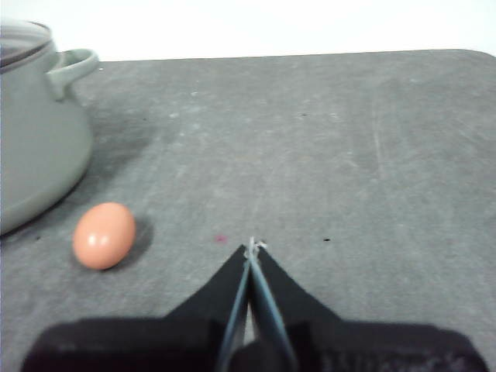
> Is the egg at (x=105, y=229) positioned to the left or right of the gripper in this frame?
From what I can see, left.
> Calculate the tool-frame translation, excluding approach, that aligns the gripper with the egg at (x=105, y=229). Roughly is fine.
It's 11cm left and 5cm down in the gripper's frame.
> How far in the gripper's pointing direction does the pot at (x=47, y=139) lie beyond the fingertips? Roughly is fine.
Close to 17cm.
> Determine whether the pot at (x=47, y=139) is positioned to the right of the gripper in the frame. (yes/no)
No
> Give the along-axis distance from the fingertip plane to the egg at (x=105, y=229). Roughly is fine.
About 11cm.
